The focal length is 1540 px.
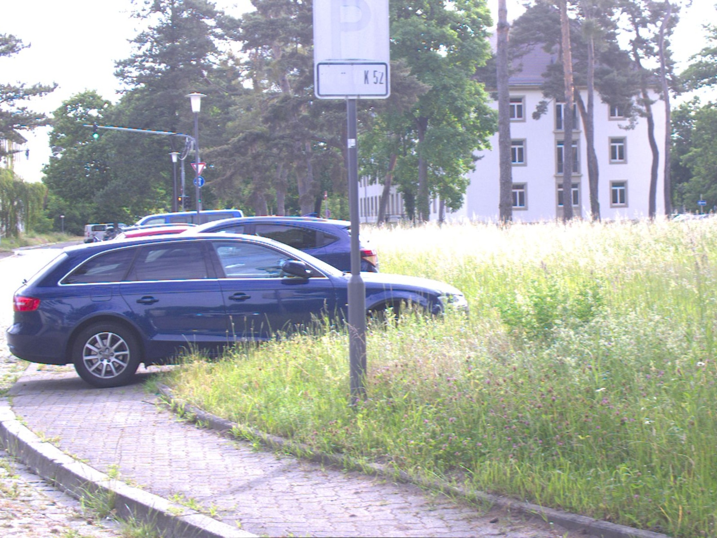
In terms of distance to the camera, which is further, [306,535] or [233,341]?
[233,341]

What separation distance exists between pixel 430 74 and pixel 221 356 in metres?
60.0

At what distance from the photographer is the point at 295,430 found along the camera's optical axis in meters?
10.0

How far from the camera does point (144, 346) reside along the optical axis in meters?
14.8

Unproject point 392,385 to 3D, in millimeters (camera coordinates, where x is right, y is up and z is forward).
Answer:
(222, -751, 9970)

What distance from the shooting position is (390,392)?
393 inches

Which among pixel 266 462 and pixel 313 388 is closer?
pixel 266 462

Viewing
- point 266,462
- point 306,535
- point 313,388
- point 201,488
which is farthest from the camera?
point 313,388

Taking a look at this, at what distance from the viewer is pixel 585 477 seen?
7705mm

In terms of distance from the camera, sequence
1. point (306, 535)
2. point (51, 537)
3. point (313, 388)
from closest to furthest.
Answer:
1. point (306, 535)
2. point (51, 537)
3. point (313, 388)

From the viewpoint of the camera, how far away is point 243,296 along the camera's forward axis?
48.8ft

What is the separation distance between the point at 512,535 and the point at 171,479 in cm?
256

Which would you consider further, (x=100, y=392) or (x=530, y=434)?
(x=100, y=392)

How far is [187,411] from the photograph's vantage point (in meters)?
12.0

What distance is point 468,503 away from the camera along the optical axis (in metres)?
7.85

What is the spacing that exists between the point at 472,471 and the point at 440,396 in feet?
4.16

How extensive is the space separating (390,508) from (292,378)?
11.6 ft

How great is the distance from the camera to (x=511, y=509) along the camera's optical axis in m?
7.62

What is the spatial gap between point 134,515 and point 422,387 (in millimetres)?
2184

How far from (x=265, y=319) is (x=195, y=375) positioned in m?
1.73

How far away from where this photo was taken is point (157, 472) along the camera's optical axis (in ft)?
30.9

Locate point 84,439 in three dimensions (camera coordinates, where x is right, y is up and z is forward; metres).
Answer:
(-1.93, -1.19, 10.79)

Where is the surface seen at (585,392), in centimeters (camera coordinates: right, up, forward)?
(125, -67, 843)
